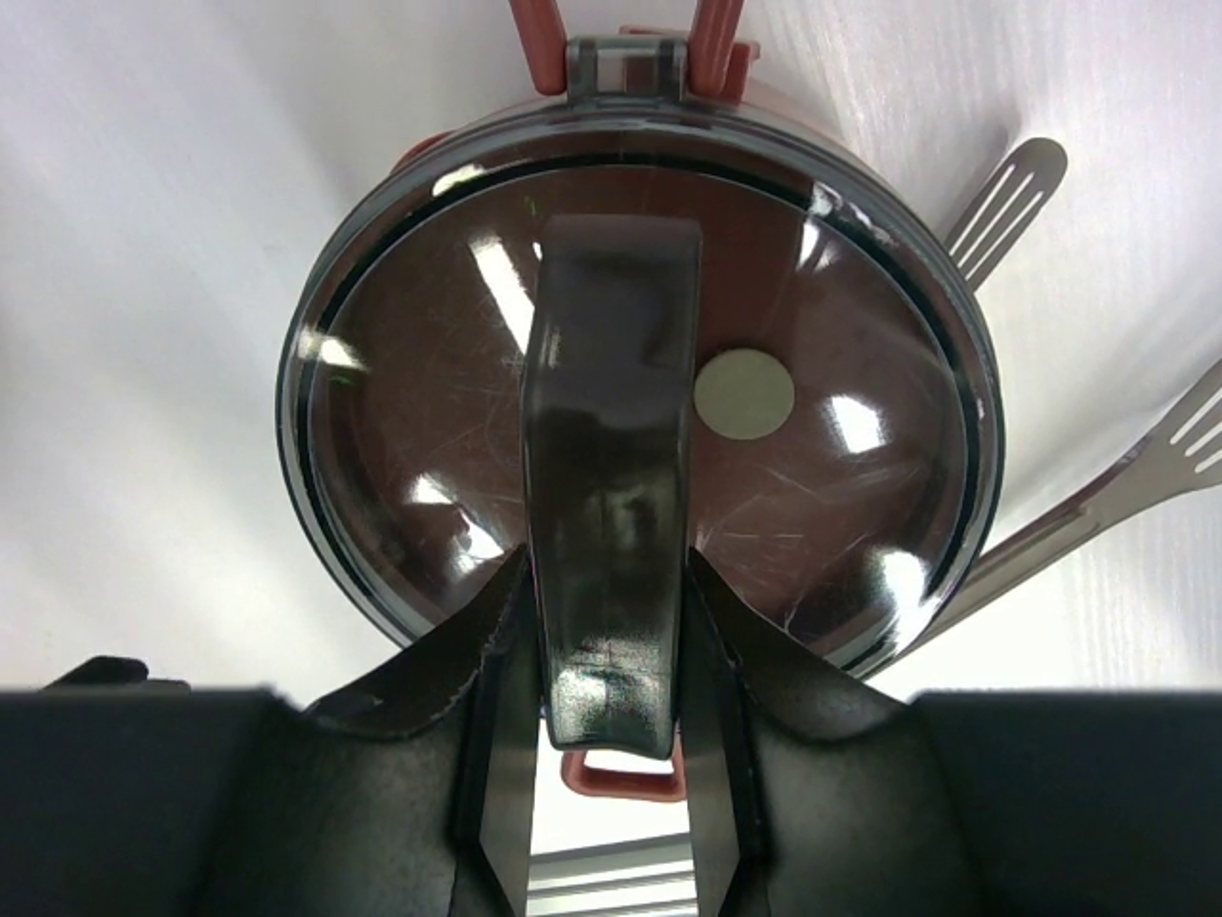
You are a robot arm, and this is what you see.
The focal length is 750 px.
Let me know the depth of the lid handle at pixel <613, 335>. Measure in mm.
106mm.

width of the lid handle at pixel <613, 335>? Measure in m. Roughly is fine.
0.02m.

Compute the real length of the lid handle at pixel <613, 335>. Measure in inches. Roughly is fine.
3in.

